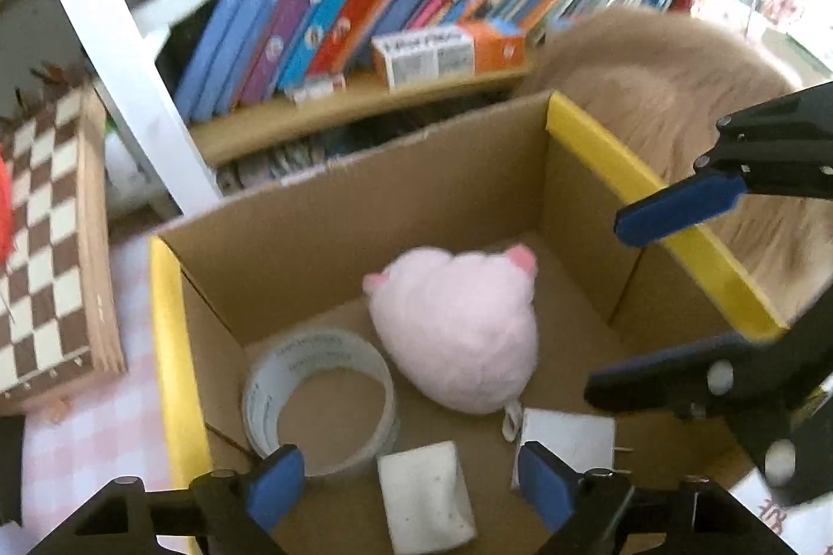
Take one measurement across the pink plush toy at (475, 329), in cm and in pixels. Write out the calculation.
Real span ≈ 8.4 cm
Endpoints: (376, 332), (537, 328)
Span in the image = sqrt((537 - 376)^2 + (332 - 328)^2) = 161 px
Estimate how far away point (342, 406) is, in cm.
26.1
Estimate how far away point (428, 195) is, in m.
0.245
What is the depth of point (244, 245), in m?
0.221
